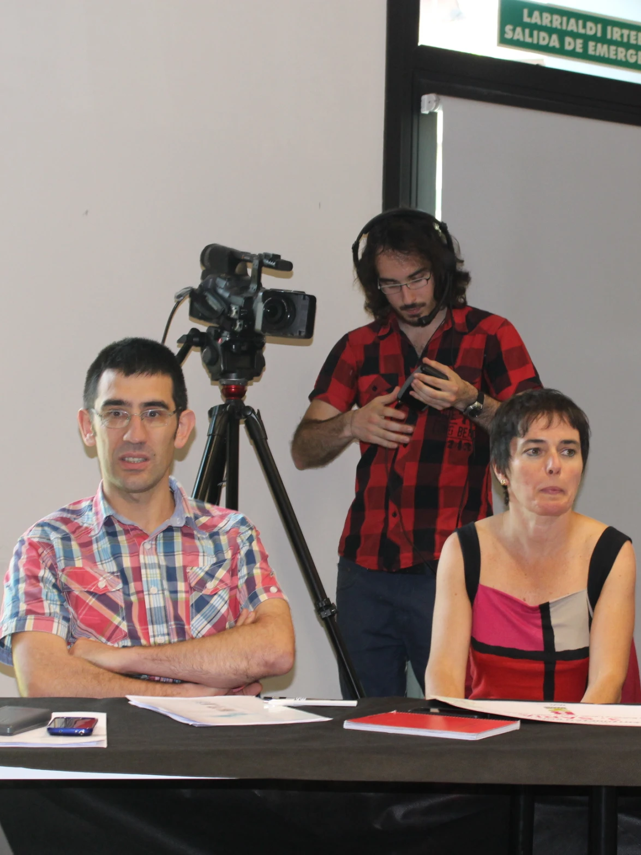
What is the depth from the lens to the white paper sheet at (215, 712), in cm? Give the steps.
Edge pixels: (127, 696), (329, 720)
Physical span parallel to the image plane: about 27.3 cm
Span in the image = sqrt((329 - 127)^2 + (720 - 696)^2) = 203 px
Focal length: about 1100 px
Distance = focal length * physical span / span in the image = 1100 * 27.3 / 203 = 147.9 cm
